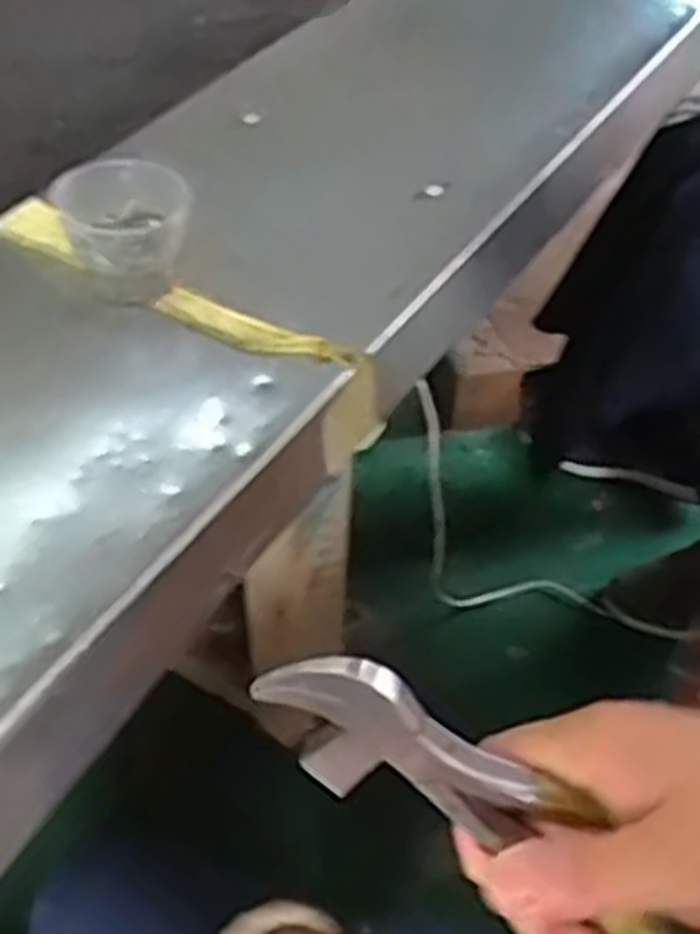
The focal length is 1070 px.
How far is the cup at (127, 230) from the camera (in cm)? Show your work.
Endpoints: (46, 198), (193, 198)
Actual size ~ 7.4 cm
Size in the image = 193 - 46 = 147 px
Depth = focal length * actual size / size in the image = 1070 * 7.4 / 147 = 53.9 cm
